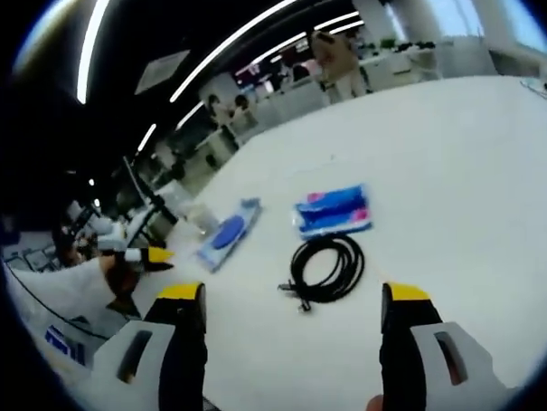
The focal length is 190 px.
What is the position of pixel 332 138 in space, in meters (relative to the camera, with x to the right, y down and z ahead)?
(0.189, -0.216, 0.576)

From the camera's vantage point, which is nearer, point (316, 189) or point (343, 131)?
point (316, 189)

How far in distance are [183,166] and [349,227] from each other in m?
5.42

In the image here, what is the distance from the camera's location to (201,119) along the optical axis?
14.615 feet

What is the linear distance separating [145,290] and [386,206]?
2.519ft

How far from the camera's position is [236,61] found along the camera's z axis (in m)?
3.72

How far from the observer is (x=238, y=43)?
11.196 ft

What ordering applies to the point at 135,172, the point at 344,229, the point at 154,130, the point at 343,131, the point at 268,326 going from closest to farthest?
the point at 268,326, the point at 344,229, the point at 343,131, the point at 135,172, the point at 154,130

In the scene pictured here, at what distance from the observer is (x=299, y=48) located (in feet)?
8.00

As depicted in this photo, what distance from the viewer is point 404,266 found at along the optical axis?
0.19 m

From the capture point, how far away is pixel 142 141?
13.755 ft

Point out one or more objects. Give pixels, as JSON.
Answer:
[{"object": "cable", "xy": [325, 268]}]

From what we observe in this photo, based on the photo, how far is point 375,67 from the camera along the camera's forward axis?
1.99m

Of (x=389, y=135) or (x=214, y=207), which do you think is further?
(x=214, y=207)

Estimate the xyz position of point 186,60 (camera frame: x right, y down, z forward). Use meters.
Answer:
(-2.021, -3.166, 3.016)

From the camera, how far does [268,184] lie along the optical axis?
0.57 metres

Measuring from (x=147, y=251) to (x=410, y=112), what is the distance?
0.78 metres

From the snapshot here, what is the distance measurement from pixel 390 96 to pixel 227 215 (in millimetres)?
811
